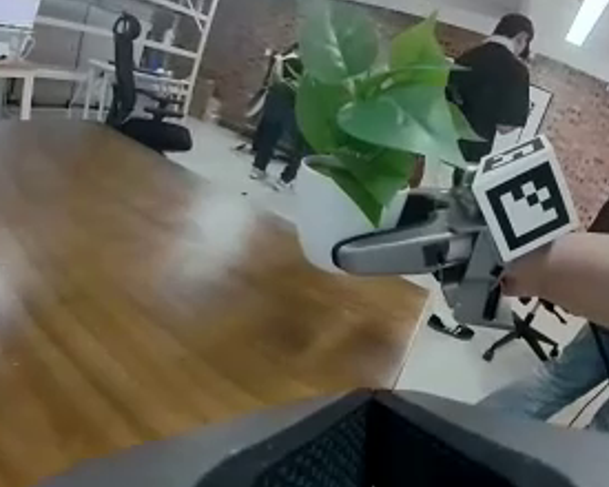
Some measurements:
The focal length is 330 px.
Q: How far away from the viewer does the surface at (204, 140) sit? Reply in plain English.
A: The camera is separated from the surface at (204, 140) by 4091 millimeters.
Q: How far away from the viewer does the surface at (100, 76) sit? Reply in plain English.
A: The camera is separated from the surface at (100, 76) by 2577 millimeters.
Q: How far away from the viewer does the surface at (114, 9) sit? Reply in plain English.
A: The camera is separated from the surface at (114, 9) by 3379 millimeters.
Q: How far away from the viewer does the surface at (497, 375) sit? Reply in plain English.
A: The camera is separated from the surface at (497, 375) by 1580 millimeters.
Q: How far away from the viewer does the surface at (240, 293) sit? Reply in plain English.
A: The camera is separated from the surface at (240, 293) by 390 millimeters.
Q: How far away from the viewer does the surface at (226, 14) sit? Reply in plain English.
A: The camera is separated from the surface at (226, 14) by 4685 millimeters.
